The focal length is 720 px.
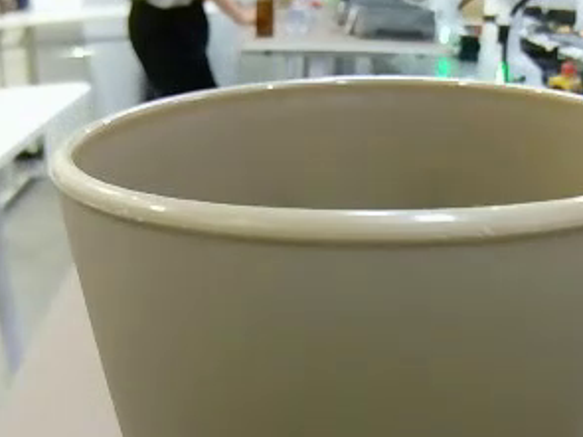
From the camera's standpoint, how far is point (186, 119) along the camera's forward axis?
0.370 ft

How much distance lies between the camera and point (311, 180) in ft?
0.413

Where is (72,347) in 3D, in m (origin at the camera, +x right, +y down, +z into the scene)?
(-0.127, 0.072, 0.398)

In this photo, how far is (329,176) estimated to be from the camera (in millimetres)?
126

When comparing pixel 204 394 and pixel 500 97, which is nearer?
pixel 204 394

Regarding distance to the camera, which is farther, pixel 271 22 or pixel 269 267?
pixel 271 22

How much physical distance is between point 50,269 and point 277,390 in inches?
100.50

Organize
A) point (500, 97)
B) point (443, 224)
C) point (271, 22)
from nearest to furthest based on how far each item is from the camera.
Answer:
1. point (443, 224)
2. point (500, 97)
3. point (271, 22)

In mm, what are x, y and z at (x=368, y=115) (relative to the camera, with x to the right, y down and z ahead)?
(13, -18, 124)

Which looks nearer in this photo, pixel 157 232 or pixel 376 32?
pixel 157 232

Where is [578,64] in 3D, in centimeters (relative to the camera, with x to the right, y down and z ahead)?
(88.2, -50.0, 210.1)

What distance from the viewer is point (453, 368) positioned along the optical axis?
0.193 ft

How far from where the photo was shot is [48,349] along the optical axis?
39.6 cm

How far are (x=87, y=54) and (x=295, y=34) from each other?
1.674 metres

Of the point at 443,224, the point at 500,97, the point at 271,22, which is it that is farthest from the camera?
the point at 271,22

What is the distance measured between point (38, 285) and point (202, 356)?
2.461 meters

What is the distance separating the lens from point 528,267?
5.6 centimetres

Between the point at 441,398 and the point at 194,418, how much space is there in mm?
24

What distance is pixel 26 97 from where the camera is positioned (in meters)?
1.159

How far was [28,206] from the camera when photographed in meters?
3.044

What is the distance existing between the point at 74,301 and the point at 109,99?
3277 millimetres

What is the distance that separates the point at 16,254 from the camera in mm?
2596
